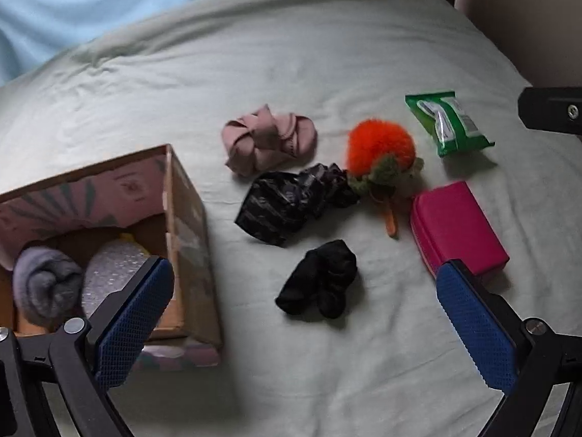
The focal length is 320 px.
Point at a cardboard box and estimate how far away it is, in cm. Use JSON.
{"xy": [143, 193], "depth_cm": 28.6}
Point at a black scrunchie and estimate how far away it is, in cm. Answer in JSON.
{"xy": [324, 273], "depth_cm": 25.2}
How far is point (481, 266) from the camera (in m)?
0.225
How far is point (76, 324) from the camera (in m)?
0.063
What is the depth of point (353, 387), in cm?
21.1
